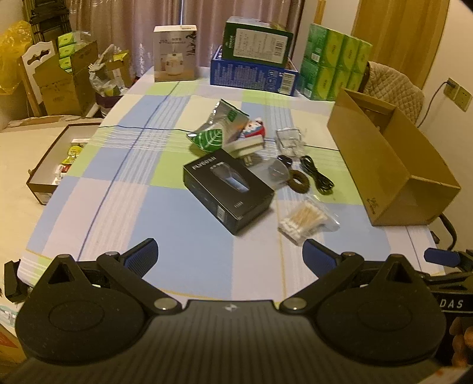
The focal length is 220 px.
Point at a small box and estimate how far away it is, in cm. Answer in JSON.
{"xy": [233, 195], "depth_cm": 31.3}
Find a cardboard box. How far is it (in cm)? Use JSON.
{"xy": [404, 183], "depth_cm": 27.3}
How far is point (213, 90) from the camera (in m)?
0.635
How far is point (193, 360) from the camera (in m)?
0.039
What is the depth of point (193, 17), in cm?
122.8
